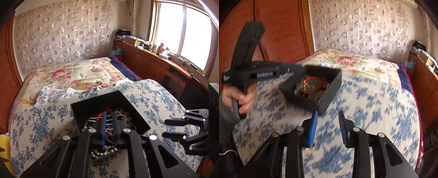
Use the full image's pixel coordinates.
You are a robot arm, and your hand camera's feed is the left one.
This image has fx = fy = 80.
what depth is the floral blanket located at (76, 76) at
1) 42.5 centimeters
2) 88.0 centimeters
2) 88.0 centimeters
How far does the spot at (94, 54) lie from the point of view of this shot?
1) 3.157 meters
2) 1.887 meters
2) 1.887 meters
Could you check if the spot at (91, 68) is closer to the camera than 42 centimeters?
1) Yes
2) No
2) No
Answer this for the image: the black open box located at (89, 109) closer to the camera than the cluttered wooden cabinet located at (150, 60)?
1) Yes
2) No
1) Yes
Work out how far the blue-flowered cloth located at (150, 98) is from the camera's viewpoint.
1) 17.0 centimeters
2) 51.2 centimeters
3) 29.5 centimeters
3) 29.5 centimeters
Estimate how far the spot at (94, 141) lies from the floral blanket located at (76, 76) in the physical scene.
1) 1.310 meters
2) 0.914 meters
2) 0.914 meters
